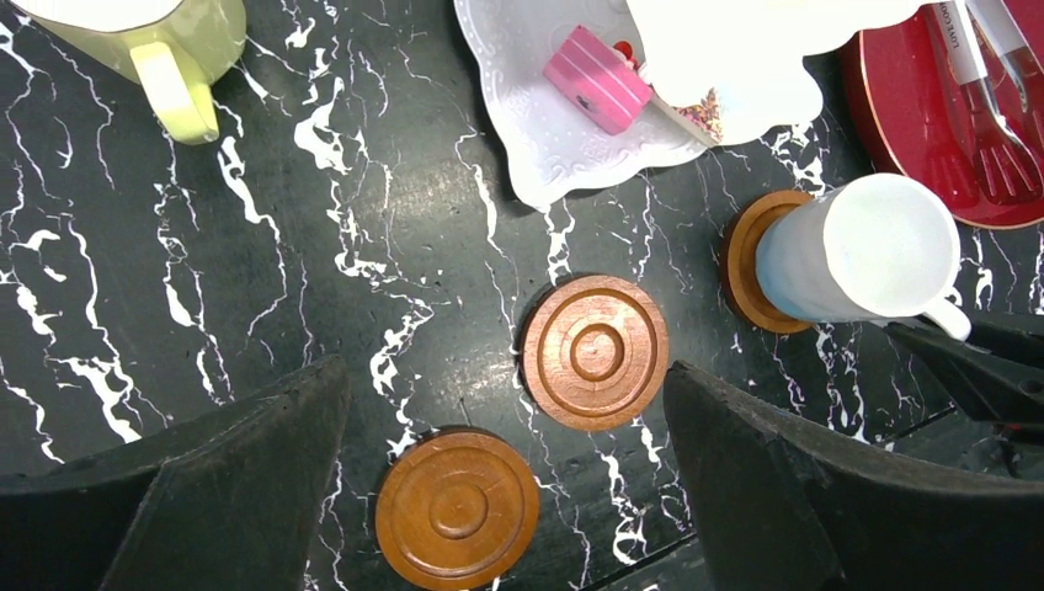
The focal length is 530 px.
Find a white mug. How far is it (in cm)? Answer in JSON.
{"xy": [857, 259], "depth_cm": 33.1}
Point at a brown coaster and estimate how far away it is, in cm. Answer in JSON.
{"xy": [596, 351], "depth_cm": 37.4}
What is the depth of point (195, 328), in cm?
31.6
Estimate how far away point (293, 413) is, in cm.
11.2
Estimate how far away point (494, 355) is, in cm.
36.4
